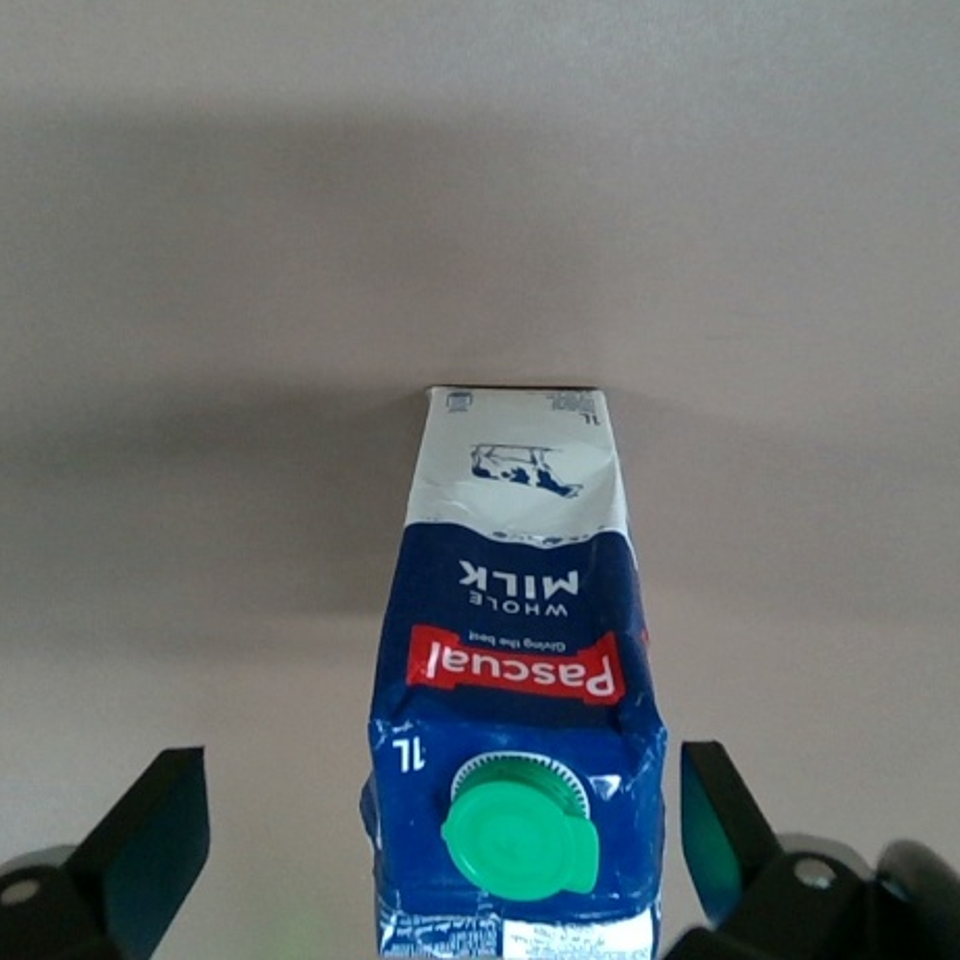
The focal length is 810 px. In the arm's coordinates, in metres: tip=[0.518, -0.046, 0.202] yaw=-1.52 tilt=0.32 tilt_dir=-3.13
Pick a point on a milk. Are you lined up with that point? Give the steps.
Milk: at (516, 711)
Where the gripper would land: (460, 551)
Error right in the picture ~ 0.016 m
Error up in the picture ~ -0.010 m
Picture right, in the arm's axes = (cos(yaw), sin(yaw)) = (cos(-1.52), sin(-1.52)) = (0.051, -0.999)
Picture up, in the arm's axes = (-sin(yaw), cos(yaw)) = (0.999, 0.051)
Move = error right * picture right + error up * picture up = 0.016 * (0.051, -0.999) + (-0.010) * (0.999, 0.051) = (-0.009, -0.016) m
New position = tip + move = (0.518, -0.046) + (-0.009, -0.016) = (0.509, -0.062) m
Length of the move = sqrt((-0.009)**2 + (-0.016)**2) = 0.018 m
Lined up (within 0.02 m)? 0.018 < 0.02, so yes
